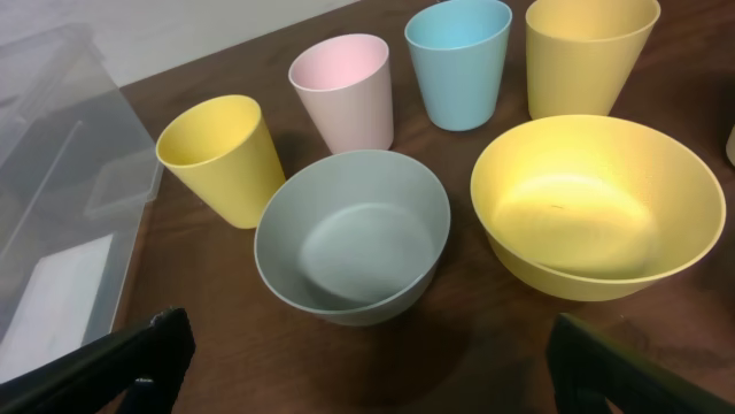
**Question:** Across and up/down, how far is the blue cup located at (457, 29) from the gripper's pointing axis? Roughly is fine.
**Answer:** 7 cm right, 8 cm up

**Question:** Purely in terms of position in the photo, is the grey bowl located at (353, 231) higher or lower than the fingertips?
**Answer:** higher

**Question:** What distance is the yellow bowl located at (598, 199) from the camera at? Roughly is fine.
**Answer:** about 24 cm

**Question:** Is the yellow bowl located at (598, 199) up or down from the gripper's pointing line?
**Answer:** down

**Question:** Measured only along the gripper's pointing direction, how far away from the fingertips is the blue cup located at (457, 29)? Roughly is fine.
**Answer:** about 26 cm

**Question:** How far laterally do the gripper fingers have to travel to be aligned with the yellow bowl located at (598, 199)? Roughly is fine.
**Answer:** 15 cm right

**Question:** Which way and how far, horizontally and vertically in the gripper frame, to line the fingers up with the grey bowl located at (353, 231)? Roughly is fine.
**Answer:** 1 cm left, 6 cm down

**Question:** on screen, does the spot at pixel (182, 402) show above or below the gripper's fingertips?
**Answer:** below

